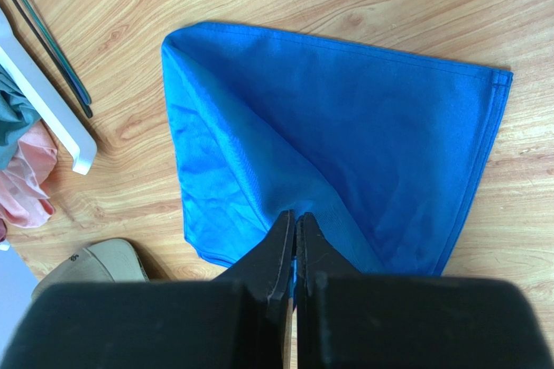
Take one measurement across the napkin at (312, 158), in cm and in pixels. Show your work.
Real span ≈ 25.8 cm
Endpoints: (171, 134), (477, 187)
Apparent span = √((477 - 171)² + (187 - 134)²) = 311 px
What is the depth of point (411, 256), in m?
0.265
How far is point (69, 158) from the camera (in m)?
0.448
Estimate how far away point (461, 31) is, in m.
0.192
